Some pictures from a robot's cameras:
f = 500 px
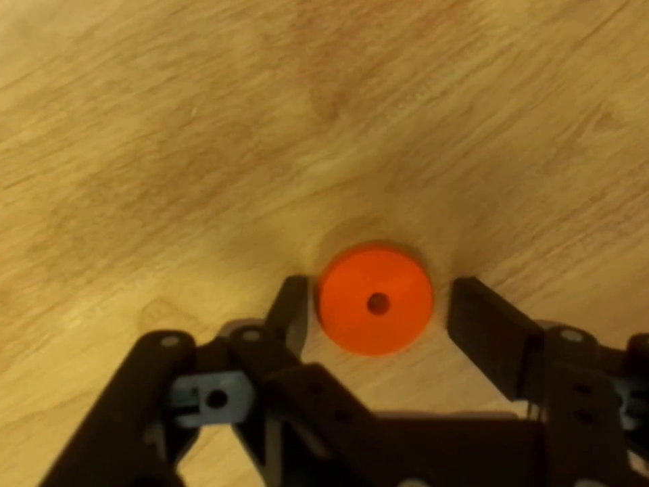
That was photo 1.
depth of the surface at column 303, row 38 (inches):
5.9
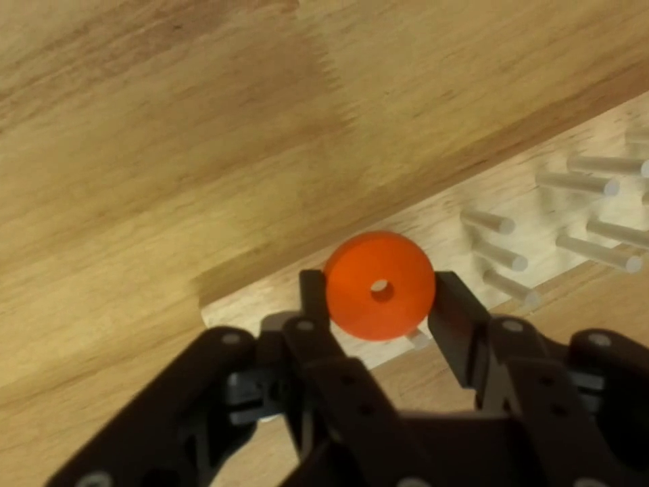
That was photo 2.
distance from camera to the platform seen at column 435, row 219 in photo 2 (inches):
7.7
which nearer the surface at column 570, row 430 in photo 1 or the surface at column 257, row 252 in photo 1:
surface at column 570, row 430 in photo 1
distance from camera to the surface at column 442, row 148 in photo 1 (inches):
6.3
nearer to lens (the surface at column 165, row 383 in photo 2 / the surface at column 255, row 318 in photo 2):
surface at column 165, row 383 in photo 2
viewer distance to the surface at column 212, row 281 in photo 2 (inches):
7.5
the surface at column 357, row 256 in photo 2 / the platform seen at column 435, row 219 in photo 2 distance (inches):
2.0
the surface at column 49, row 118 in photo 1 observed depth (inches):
5.8
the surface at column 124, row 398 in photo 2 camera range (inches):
7.6
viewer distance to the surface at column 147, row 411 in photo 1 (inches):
3.6
